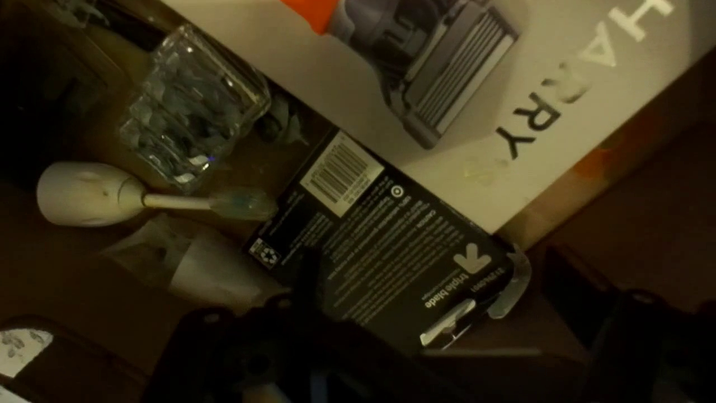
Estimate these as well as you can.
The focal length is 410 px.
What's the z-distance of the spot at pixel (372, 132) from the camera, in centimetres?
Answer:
It's about 15 centimetres away.
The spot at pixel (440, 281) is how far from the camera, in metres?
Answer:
Roughly 0.21 metres.
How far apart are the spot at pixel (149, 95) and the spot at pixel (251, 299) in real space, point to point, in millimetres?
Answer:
My estimate is 119 millimetres.
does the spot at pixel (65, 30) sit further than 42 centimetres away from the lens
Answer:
Nope
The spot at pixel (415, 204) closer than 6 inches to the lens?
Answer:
Nope
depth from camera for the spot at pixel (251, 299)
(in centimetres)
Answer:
The depth is 23 centimetres.
